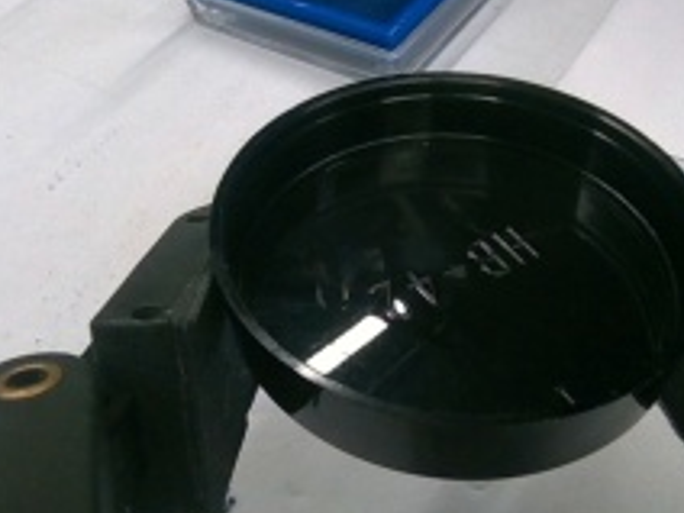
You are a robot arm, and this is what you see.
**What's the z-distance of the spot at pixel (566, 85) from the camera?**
About 192 mm

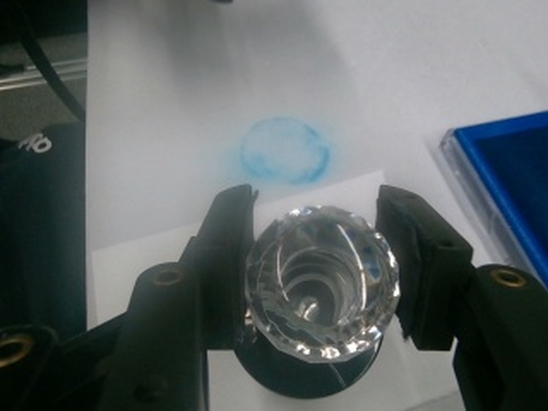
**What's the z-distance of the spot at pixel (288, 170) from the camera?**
About 200 mm

